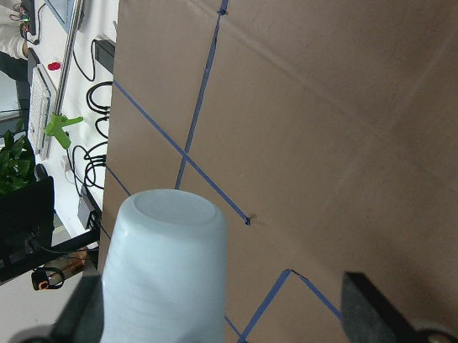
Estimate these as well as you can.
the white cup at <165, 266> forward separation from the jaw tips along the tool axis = 20 millimeters
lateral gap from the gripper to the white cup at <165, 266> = Left by 23 millimeters
